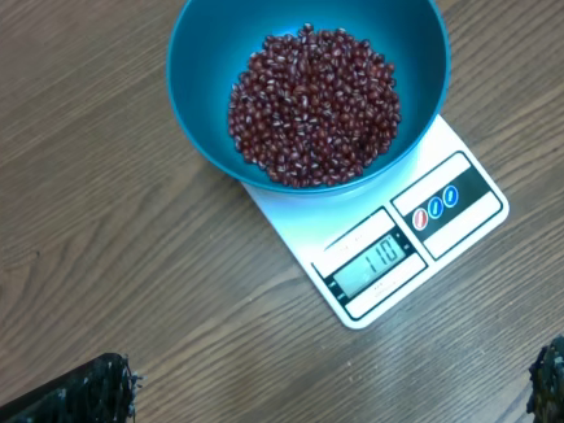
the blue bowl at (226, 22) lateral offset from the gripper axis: Left by 7.4 centimetres.
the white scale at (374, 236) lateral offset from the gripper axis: Right by 2.8 centimetres.
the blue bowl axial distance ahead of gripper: 24.5 centimetres.
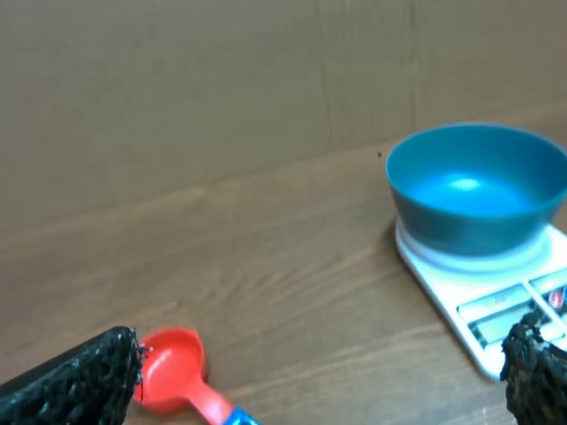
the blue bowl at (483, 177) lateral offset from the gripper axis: Right by 17.8 centimetres.
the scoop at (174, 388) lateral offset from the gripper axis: Left by 12.4 centimetres.
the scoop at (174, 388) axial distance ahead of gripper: 14.5 centimetres.
